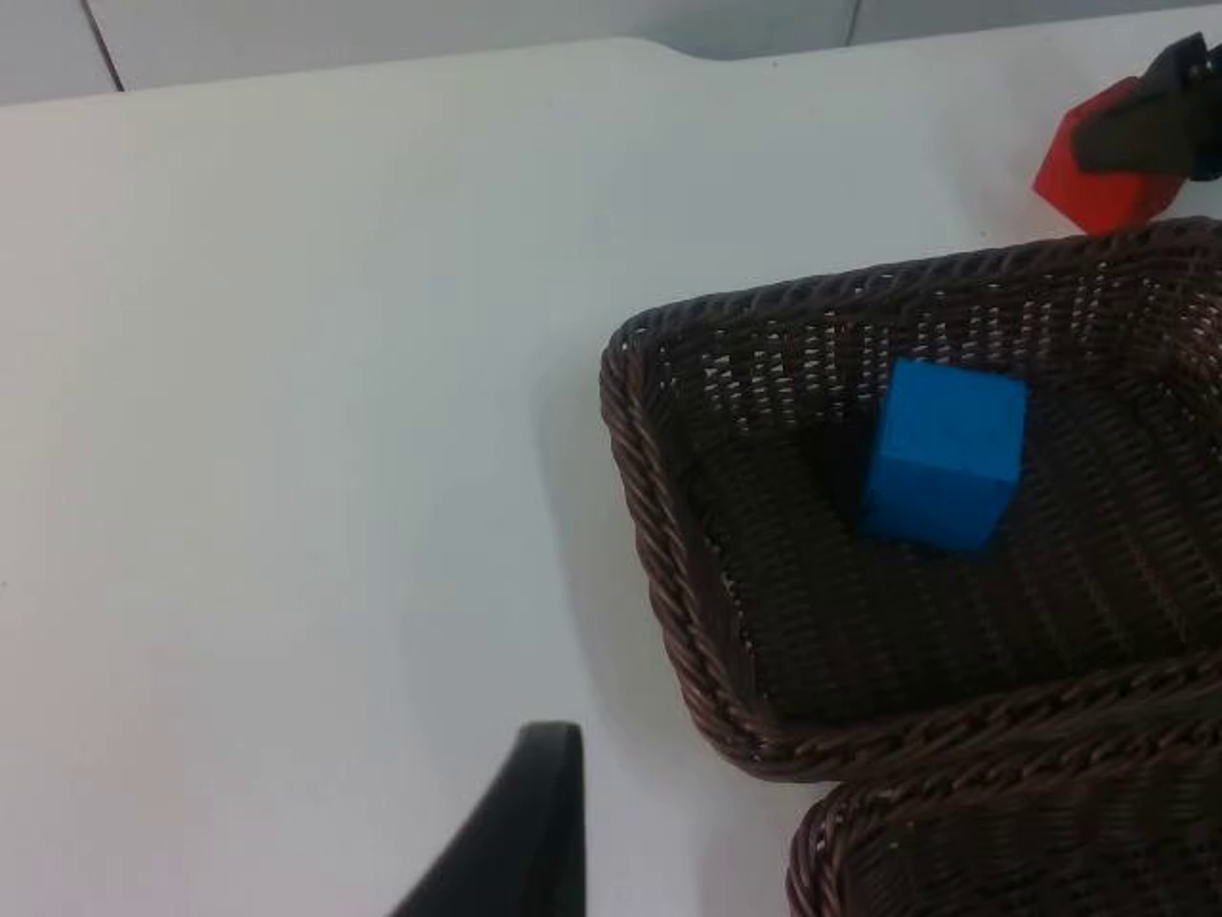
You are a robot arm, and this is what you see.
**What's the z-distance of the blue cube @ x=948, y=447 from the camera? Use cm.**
42.5 centimeters

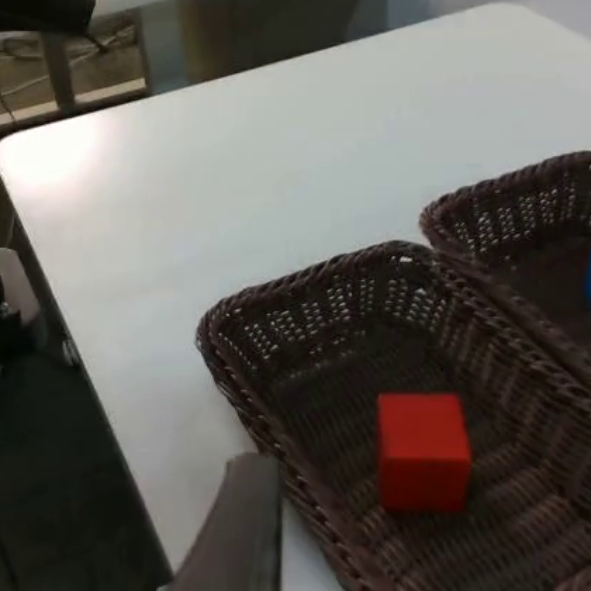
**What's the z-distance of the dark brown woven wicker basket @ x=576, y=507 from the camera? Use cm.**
51.7 centimeters

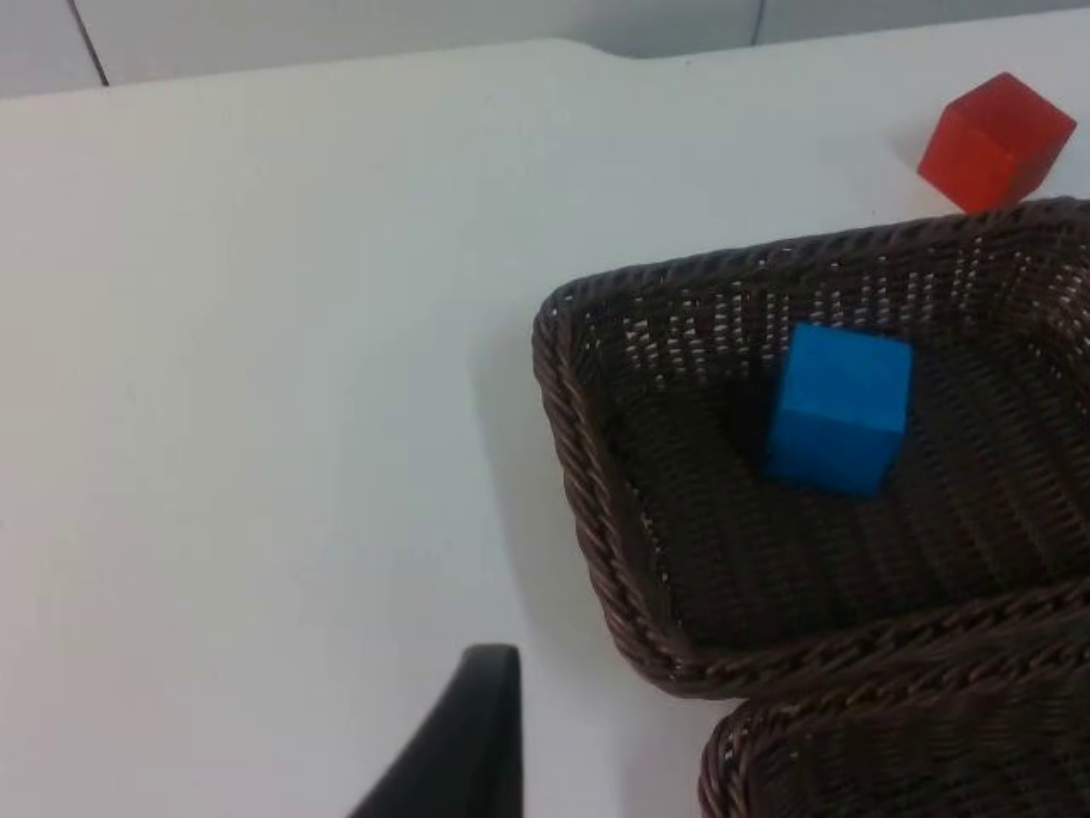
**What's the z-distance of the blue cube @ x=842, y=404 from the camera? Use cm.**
42.6 centimeters

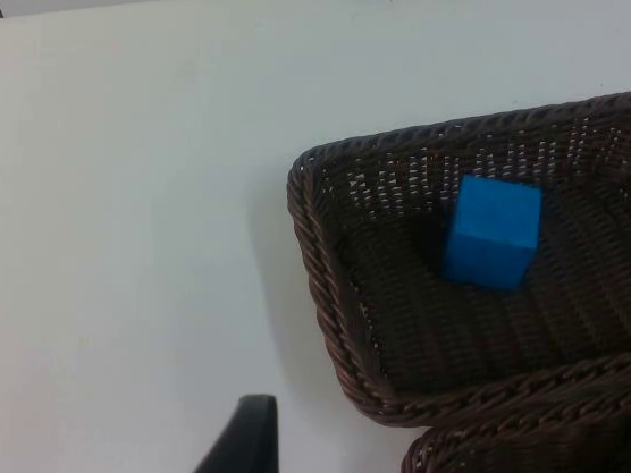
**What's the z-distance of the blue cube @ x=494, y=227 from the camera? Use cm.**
42.5 centimeters

